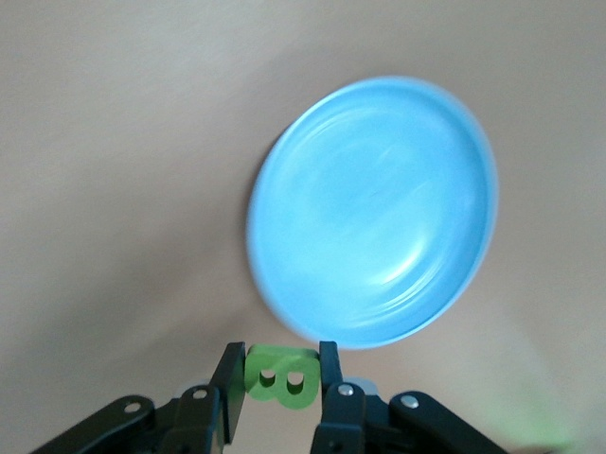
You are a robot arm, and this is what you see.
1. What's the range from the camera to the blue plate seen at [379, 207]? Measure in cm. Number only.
28.1
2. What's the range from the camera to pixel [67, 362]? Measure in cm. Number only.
23.9
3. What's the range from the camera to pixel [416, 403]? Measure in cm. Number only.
10.6
